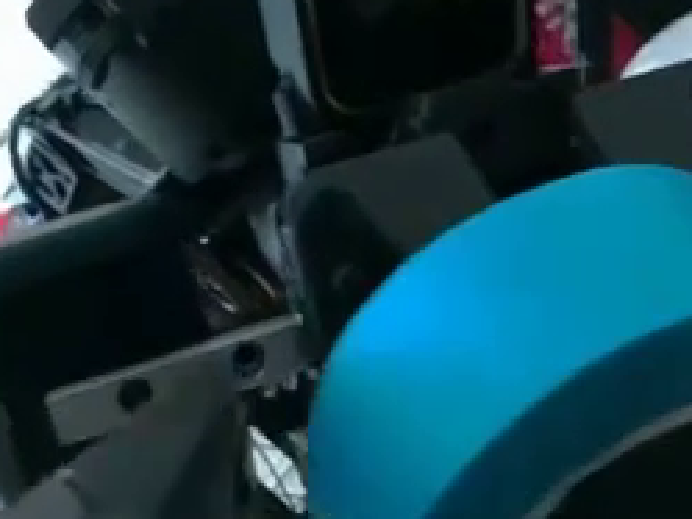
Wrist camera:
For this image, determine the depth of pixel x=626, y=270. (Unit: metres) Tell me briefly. From the lens, pixel x=626, y=270 is about 0.081 metres away.
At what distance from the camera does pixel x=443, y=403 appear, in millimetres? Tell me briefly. The camera sees pixel x=443, y=403 at a depth of 80 millimetres.
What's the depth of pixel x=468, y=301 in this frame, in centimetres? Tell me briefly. Along the camera's viewing axis, pixel x=468, y=301 is 8.5 centimetres out.
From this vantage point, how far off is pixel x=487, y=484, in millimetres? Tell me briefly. The estimated depth of pixel x=487, y=484 from the camera is 76 millimetres.
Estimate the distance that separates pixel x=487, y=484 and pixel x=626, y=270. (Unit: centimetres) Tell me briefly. The distance of pixel x=487, y=484 from pixel x=626, y=270 is about 2.3 centimetres.
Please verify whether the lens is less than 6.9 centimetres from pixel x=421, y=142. No.
